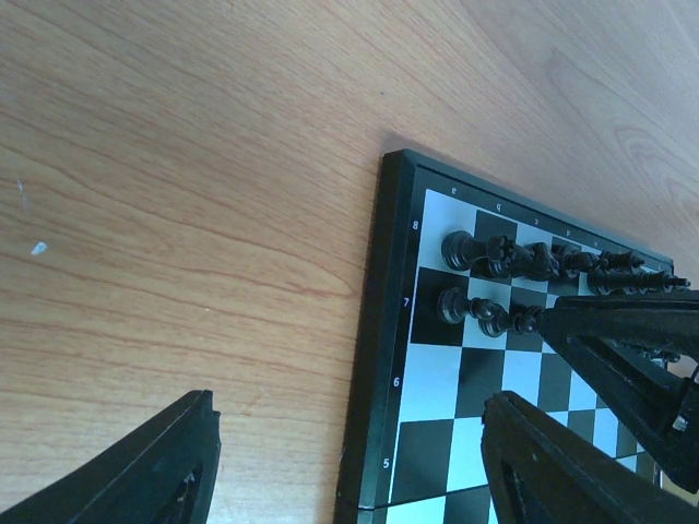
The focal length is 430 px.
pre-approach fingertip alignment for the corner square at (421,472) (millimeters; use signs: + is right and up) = [+29, -81]
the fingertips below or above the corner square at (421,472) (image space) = above
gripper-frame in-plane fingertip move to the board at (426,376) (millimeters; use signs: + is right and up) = [+31, -46]
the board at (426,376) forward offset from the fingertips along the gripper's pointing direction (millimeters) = 71
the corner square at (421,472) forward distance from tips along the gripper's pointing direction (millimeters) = 53
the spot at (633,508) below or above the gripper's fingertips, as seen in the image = below
